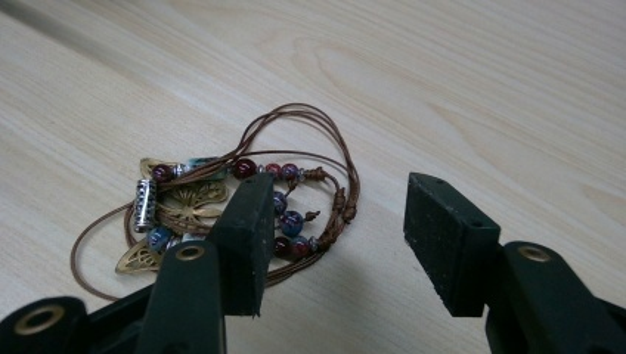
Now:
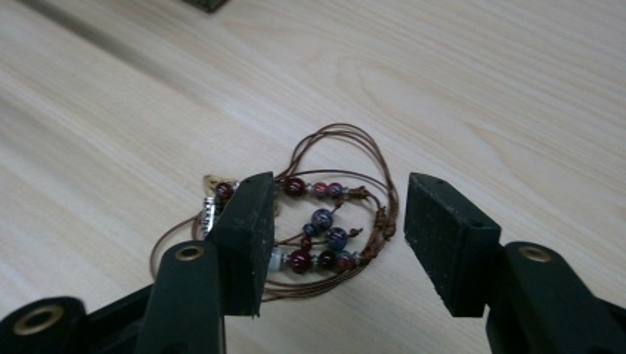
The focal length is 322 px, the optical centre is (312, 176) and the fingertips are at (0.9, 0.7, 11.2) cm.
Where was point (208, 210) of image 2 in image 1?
[141, 194]
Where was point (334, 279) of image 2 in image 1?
[289, 268]
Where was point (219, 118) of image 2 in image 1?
[162, 99]
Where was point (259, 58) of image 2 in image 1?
[209, 38]
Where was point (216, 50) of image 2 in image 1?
[161, 30]
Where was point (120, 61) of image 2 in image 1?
[46, 37]
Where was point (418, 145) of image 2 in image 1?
[379, 125]
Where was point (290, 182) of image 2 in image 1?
[238, 163]
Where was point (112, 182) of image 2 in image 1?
[30, 168]
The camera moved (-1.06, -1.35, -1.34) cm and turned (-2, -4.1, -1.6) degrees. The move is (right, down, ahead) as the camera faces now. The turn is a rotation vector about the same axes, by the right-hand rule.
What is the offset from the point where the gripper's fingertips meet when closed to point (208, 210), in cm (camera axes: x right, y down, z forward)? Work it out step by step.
Match in image 1: (141, 194)
Lens distortion: small
Corrected for the turn = (141, 194) rotated by (2, 4.1, 1.6) degrees = (169, 178)
Shift in x = 169 - 208 = -39 px
Pixels from centre = 169 - 312 = -143 px
Depth = (focal length * move right - pixels from centre * move ahead) / shift = (322 * (-1.06) - (-143) * (-1.34)) / (-39) = (-341.32 - 191.62) / (-39) = -532.94 / (-39) = 13.7 cm
Right of the camera = (x - centre x) * depth / focal length = (208 - 312) * 13.7 / 322 = -4.4 cm
Down from the camera = (y - centre y) * depth / focal length = (210 - 176) * 13.7 / 322 = 1.4 cm
From the fingertips = (right, down, depth) - fingertips = (-4.4, 1.4, 13.7) - (0.9, 0.7, 11.2) = (-5.3, 0.7, 2.5) cm
Between the fingers? no
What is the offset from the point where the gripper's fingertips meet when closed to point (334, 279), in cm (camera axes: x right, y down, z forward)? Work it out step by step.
Match in image 1: (289, 268)
Lens distortion: small
Corrected for the turn = (289, 268) rotated by (2, 4.1, 1.6) degrees = (310, 255)
Shift in x = 310 - 334 = -24 px
Pixels from centre = 310 - 312 = -2 px
Depth = (focal length * move right - pixels from centre * move ahead) / shift = (322 * (-1.06) - (-2) * (-1.34)) / (-24) = (-341.32 - 2.68) / (-24) = -344 / (-24) = 14.3 cm
Right of the camera = (x - centre x) * depth / focal length = (334 - 312) * 14.3 / 322 = 1.0 cm
Down from the camera = (y - centre y) * depth / focal length = (279 - 176) * 14.3 / 322 = 4.6 cm
From the fingertips = (right, down, depth) - fingertips = (1.0, 4.6, 14.3) - (0.9, 0.7, 11.2) = (0.1, 3.9, 3.1) cm
Between the fingers? no
